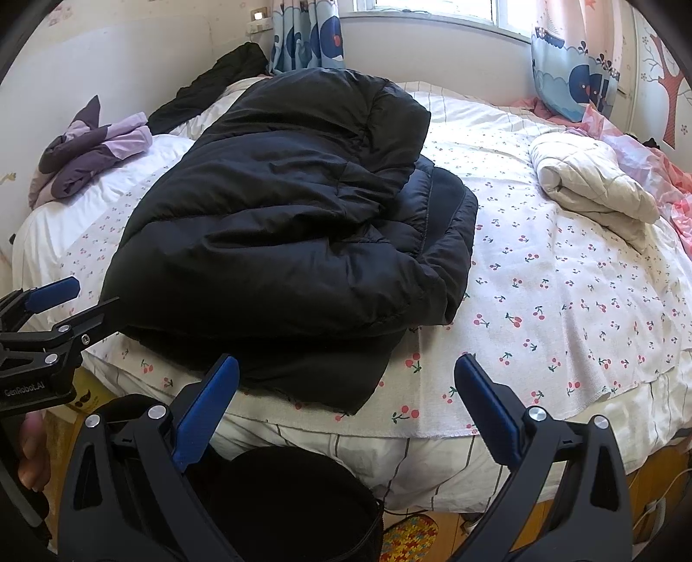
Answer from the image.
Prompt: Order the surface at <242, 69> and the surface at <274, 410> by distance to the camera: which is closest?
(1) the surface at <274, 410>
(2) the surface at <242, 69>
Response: (1) the surface at <274, 410>

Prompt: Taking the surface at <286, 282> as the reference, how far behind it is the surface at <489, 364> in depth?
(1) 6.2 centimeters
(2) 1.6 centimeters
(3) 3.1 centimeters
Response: (1) 6.2 centimeters

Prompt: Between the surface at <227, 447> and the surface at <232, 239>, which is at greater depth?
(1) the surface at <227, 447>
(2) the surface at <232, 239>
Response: (1) the surface at <227, 447>

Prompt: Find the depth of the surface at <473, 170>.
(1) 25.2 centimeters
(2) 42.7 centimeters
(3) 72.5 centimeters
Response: (2) 42.7 centimeters

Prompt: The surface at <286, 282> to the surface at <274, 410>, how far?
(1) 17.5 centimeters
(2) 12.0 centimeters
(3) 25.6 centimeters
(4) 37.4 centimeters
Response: (2) 12.0 centimeters

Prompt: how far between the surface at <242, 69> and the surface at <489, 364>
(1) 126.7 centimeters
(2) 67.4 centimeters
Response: (1) 126.7 centimeters

